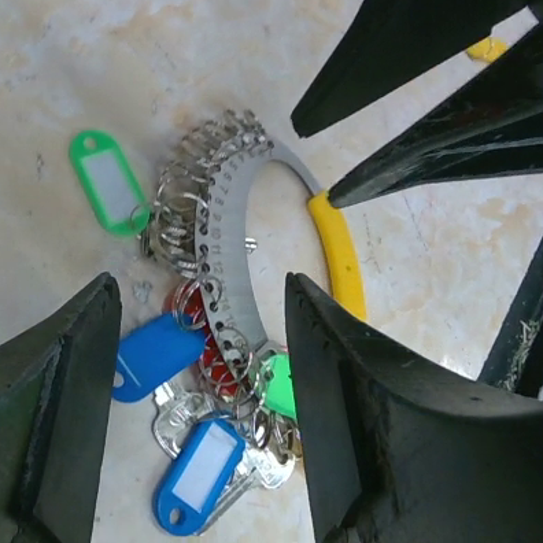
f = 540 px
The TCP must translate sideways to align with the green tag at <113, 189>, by 1.5 inches left.
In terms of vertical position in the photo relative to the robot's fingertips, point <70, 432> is further down.
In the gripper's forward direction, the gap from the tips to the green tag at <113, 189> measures 2.8 inches.
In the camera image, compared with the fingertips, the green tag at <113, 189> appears higher.
